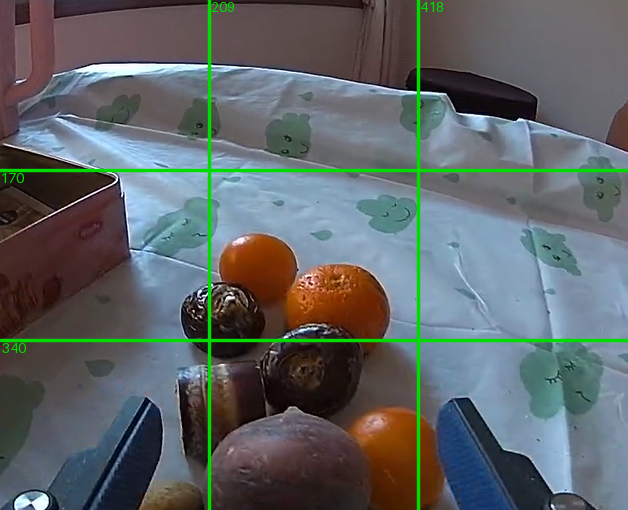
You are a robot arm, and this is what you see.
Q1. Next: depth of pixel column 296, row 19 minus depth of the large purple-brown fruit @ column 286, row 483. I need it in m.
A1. The gap is 1.755 m.

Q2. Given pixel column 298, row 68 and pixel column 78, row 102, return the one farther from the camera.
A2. I think pixel column 298, row 68.

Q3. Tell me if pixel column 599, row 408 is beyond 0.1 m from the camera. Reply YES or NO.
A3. YES

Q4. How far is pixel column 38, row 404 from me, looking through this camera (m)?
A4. Pixel column 38, row 404 sits about 0.171 m away.

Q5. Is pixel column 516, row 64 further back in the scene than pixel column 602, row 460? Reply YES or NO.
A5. YES

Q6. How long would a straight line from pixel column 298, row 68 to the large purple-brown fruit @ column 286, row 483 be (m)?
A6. That's roughly 2.077 m.

